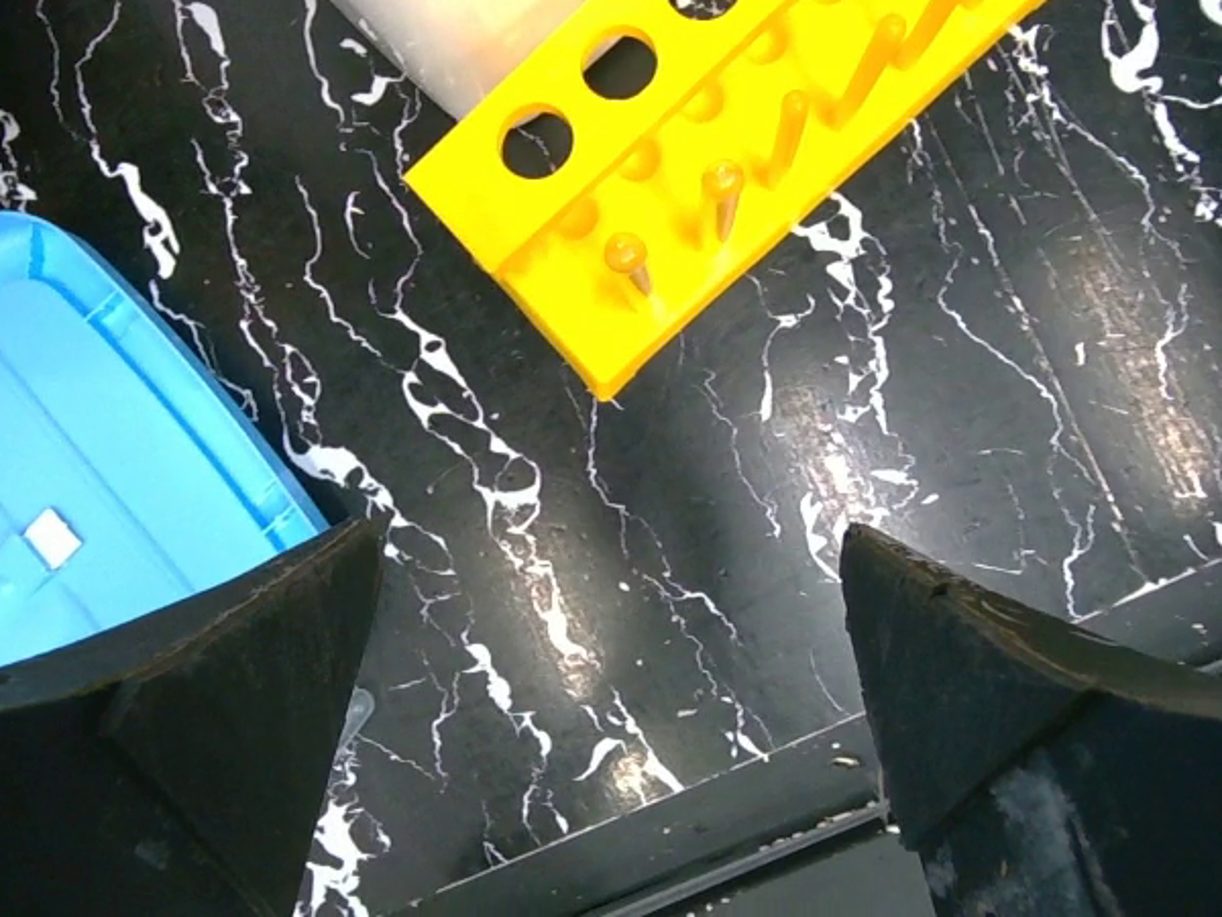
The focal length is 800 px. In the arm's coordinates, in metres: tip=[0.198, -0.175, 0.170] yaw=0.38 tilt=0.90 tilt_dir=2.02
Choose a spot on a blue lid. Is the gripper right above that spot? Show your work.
Blue lid: pixel (121, 490)
Going straight down, the gripper lands at: (644, 499)
Error right in the picture: about -0.211 m
Error up in the picture: about 0.001 m
Picture right, in the arm's axes = (cos(yaw), sin(yaw)) = (cos(0.38), sin(0.38)) = (0.929, 0.371)
Picture up, in the arm's axes = (-sin(yaw), cos(yaw)) = (-0.371, 0.929)
Move = error right * picture right + error up * picture up = -0.211 * (0.929, 0.371) + 0.001 * (-0.371, 0.929) = (-0.196, -0.077) m
New position = tip + move = (0.198, -0.175) + (-0.196, -0.077) = (0.002, -0.252) m
Distance to move = sqrt((-0.196)^2 + (-0.077)^2) = 0.211 m
Lined up (within 0.02 m)? 0.211 >= 0.02, so no
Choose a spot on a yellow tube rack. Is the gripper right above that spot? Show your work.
Yellow tube rack: pixel (746, 141)
Going straight down, the gripper lands at: (644, 499)
Error right in the picture: about 0.037 m
Error up in the picture: about 0.133 m
Picture right, in the arm's axes = (cos(yaw), sin(yaw)) = (cos(0.38), sin(0.38)) = (0.929, 0.371)
Picture up, in the arm's axes = (-sin(yaw), cos(yaw)) = (-0.371, 0.929)
Move = error right * picture right + error up * picture up = 0.037 * (0.929, 0.371) + 0.133 * (-0.371, 0.929) = (-0.015, 0.137) m
New position = tip + move = (0.198, -0.175) + (-0.015, 0.137) = (0.183, -0.038) m
Distance to move = sqrt((-0.015)^2 + 0.137^2) = 0.138 m
Lined up (within 0.02 m)? 0.138 >= 0.02, so no
